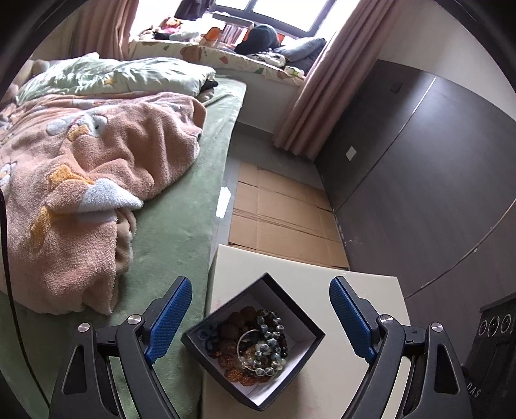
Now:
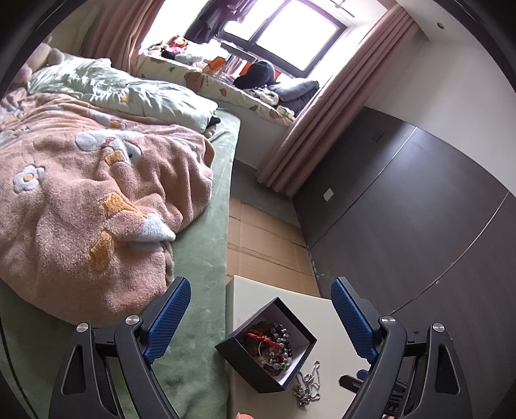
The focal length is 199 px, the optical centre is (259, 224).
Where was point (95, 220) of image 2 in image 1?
[39, 196]
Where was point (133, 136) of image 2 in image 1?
[104, 109]
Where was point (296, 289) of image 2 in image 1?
[321, 260]
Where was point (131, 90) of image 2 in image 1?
[115, 72]
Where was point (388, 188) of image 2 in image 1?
[415, 141]
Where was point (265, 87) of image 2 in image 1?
[270, 50]
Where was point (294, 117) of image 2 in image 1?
[304, 75]
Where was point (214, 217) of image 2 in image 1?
[202, 178]
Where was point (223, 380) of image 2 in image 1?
[192, 383]
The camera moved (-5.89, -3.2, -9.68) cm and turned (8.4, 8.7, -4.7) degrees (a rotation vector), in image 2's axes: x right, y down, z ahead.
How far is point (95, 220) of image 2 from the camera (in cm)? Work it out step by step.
In image 1: (39, 196)
Lens distortion: too large to triangulate
Estimated depth ≈ 17.4 cm
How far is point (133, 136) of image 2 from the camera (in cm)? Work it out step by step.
In image 1: (104, 109)
Lens distortion: too large to triangulate
Estimated depth ≈ 33.3 cm
